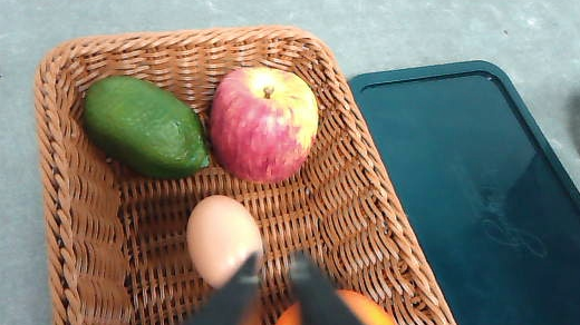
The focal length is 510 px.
(1) If the camera image were flipped horizontally, on which side of the green fruit at (136,119) would the apple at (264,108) appear, left or right?
Solution: left
(2) The gripper is over the apple and must go to the green fruit at (136,119). Which way across the image should it move, right or left?
Solution: left
(3) From the middle of the image, which direction, right or left, should a sideways sweep go so that it meets the basket at (126,286) on its way to the border?
Solution: left
